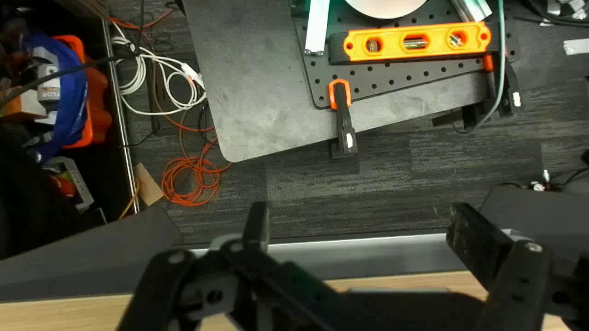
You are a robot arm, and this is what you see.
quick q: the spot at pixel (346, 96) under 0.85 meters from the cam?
Yes
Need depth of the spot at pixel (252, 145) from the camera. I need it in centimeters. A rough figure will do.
50 centimeters
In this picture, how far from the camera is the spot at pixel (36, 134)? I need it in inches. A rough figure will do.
46 inches
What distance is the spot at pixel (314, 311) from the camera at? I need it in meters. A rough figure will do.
0.08 meters
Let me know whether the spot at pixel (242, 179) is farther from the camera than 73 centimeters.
Yes
